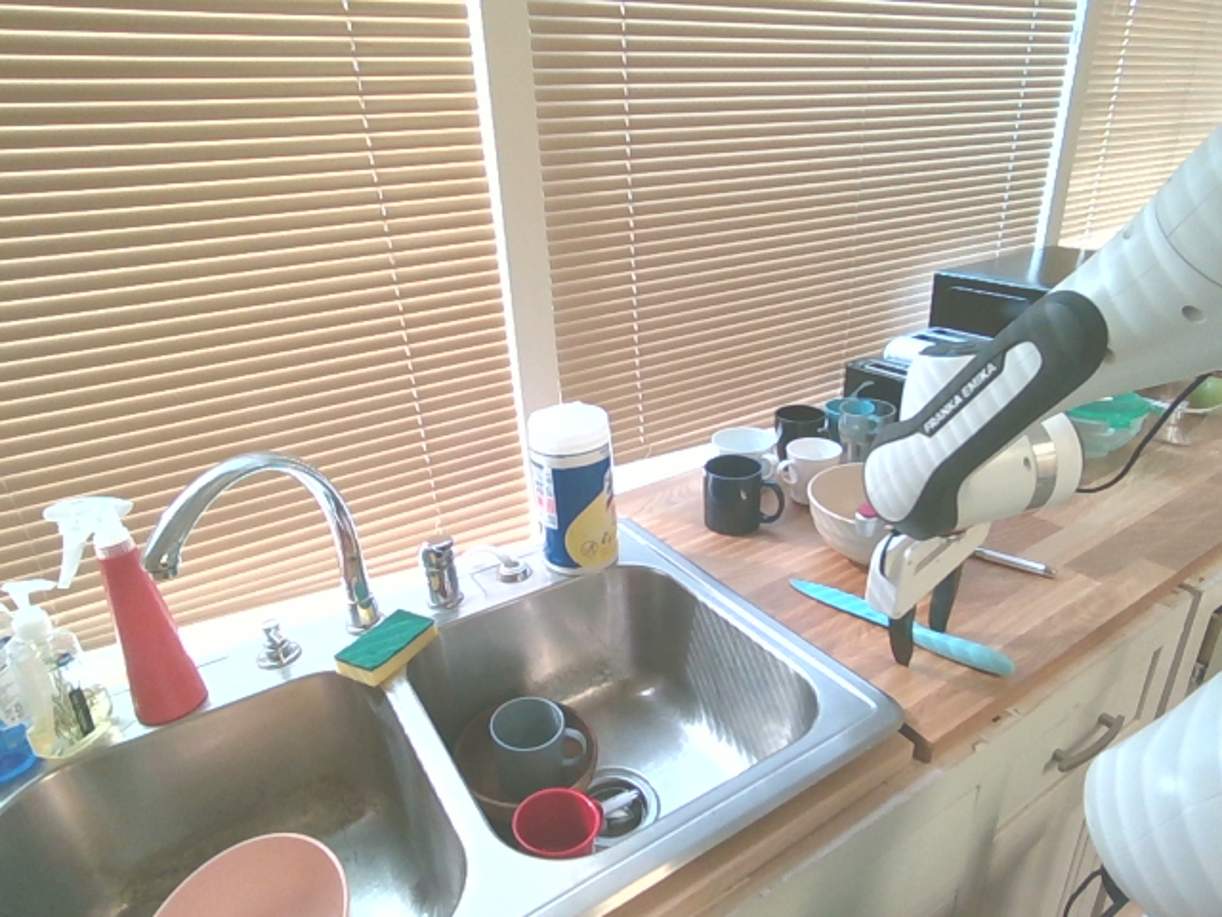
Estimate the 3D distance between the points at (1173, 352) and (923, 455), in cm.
17.7
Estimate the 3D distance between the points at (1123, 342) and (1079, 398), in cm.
4.5
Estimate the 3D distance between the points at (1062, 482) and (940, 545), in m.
0.171
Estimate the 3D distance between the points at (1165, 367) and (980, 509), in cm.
18.1
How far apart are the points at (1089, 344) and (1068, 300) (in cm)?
3.2
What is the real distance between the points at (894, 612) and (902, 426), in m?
0.217
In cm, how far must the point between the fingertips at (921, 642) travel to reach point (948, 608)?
4.9
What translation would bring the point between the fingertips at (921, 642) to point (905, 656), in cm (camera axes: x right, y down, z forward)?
-3.4, 0.4, -4.2
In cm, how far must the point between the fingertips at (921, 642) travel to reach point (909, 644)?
6.0
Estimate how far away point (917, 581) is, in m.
0.752
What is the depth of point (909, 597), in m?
0.749
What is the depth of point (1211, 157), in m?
0.407
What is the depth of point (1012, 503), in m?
0.616
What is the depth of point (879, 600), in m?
0.743
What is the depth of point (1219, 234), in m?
0.404
